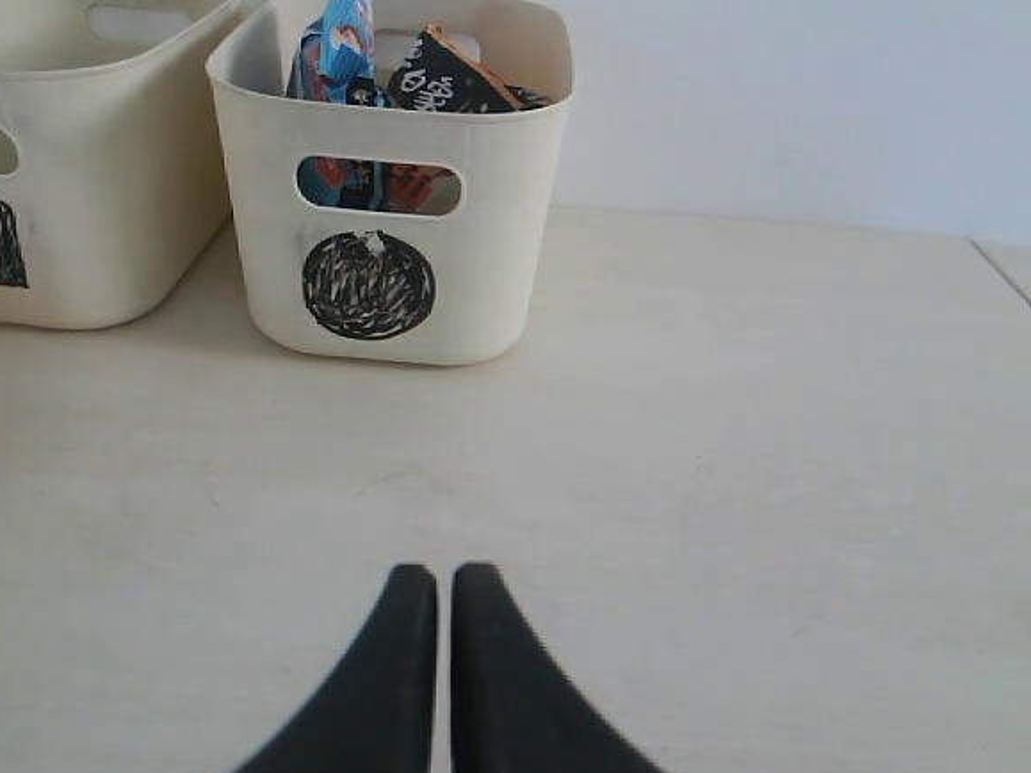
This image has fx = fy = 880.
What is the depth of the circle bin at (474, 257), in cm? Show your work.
Physical size ~ 15.6 cm
Edge pixels: (230, 182), (552, 182)
Size in pixels = 552 - 230 = 322 px
Distance = focal length * physical size / size in pixels = 880 * 15.6 / 322 = 42.6 cm
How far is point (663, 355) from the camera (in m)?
0.501
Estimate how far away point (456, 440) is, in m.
0.428
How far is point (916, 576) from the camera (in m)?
0.373
